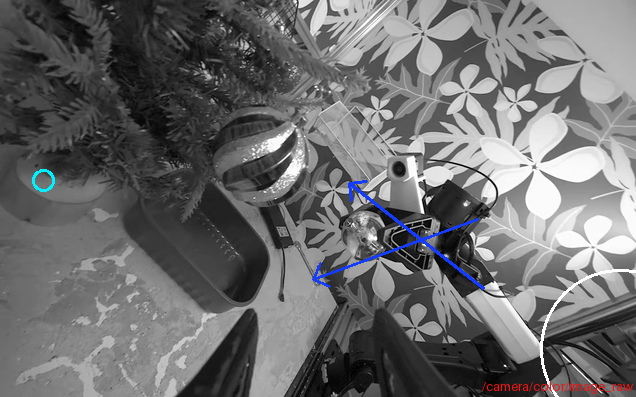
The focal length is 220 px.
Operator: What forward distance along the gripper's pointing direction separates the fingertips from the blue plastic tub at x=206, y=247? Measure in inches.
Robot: 11.2
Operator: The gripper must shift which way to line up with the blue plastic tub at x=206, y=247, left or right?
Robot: left
